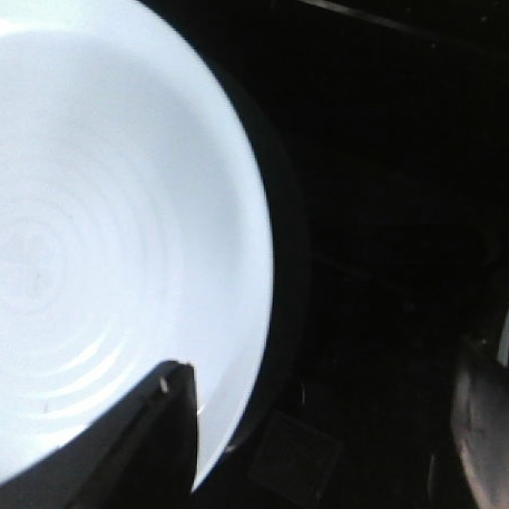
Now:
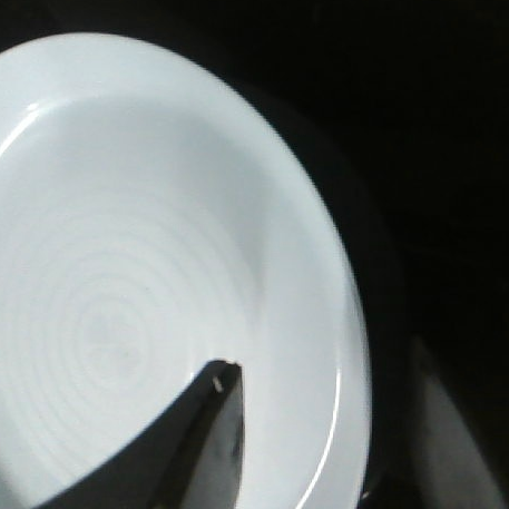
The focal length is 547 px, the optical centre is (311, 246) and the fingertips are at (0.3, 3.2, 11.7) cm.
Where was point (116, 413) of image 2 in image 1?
[14, 331]
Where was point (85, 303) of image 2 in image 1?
[0, 222]
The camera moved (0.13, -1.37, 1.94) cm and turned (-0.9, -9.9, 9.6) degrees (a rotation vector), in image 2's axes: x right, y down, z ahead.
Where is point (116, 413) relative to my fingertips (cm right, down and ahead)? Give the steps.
In image 1: (14, 331)
Lens distortion: small
With the camera's turn undone = (14, 331) rotated by (0.9, 9.9, -9.6) degrees = (143, 354)
Parallax in y = 354 - 413 = -59 px
Pixels from centre = 354 - 246 = 108 px
Depth = (focal length × move down - pixels from centre × move ahead) / parallax = (547 × (-1.37) - 108 × 1.94) / (-59) = (-749.39 - 209.52) / (-59) = -958.91 / (-59) = 16.3 cm
Right of the camera = (x - centre x) × depth / focal length = (116 - 311) × 16.3 / 547 = -5.8 cm
Down from the camera = (y - centre y) × depth / focal length = (413 - 246) × 16.3 / 547 = 5.0 cm
From the fingertips = (right, down, depth) - fingertips = (-5.8, 5.0, 16.3) - (0.3, 3.2, 11.7) = (-6.1, 1.8, 4.6) cm
Between the fingers? no
